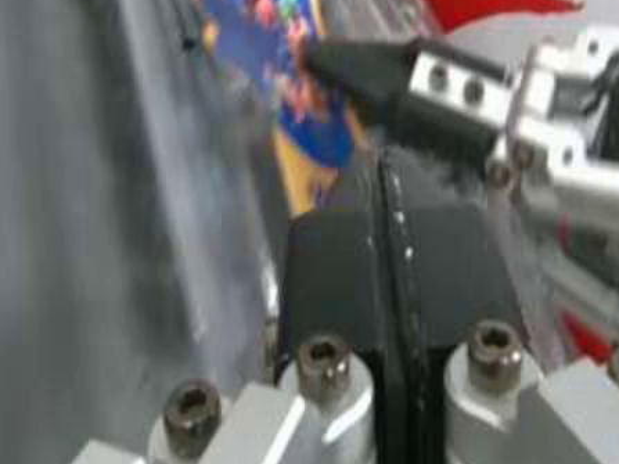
the point at x=389, y=425 distance from viewpoint = 9.4 centimeters
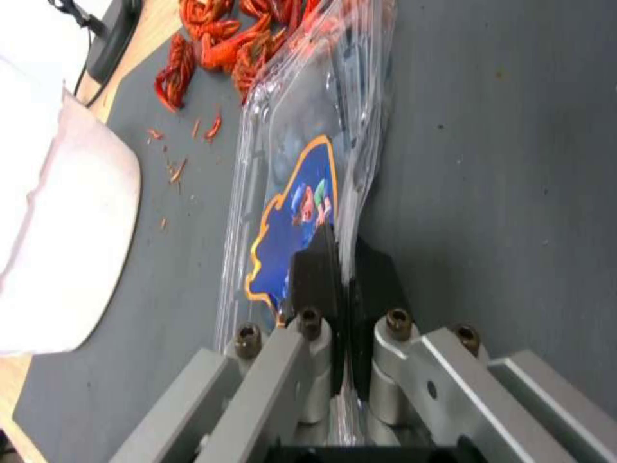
the dark mat at x=482, y=129 distance from viewpoint = 13.8 centimeters
